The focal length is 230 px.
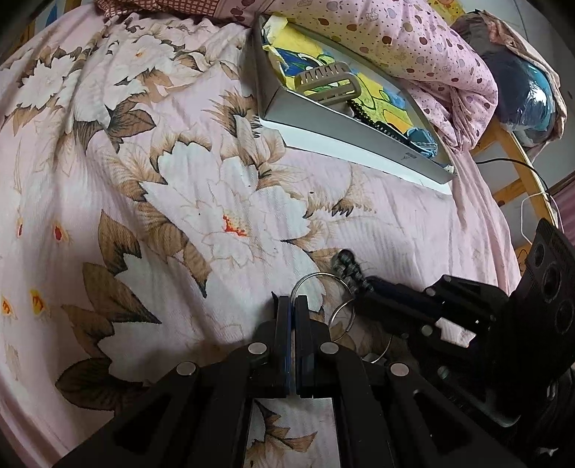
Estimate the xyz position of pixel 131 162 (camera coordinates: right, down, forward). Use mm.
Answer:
(-86, -41, 101)

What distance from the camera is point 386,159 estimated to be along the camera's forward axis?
0.804 ft

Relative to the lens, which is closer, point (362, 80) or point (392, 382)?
point (392, 382)

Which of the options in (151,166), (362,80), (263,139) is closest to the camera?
(151,166)

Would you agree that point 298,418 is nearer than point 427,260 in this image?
Yes

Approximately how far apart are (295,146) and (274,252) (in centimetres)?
9.4

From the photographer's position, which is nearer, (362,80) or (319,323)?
(319,323)

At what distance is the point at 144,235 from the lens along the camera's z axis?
0.273ft

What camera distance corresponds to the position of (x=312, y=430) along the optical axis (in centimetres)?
8.8

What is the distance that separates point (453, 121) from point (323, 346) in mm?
665

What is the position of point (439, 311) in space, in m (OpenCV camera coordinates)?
(0.098, 0.049, 0.117)

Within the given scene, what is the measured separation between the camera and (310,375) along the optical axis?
6.7cm

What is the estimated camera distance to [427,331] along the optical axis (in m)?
0.10

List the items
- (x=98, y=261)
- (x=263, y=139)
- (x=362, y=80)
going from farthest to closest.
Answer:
1. (x=362, y=80)
2. (x=263, y=139)
3. (x=98, y=261)

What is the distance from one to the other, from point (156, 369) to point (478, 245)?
1.548ft

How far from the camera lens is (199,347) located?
0.285ft

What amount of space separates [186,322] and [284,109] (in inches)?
6.54

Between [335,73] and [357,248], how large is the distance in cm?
15.6

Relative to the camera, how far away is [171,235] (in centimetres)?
8.3

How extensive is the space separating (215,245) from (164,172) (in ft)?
0.17

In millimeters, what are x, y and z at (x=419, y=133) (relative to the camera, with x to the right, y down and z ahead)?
(199, -155, 279)

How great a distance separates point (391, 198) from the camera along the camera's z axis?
20.5 cm

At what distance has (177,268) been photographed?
8.4 centimetres
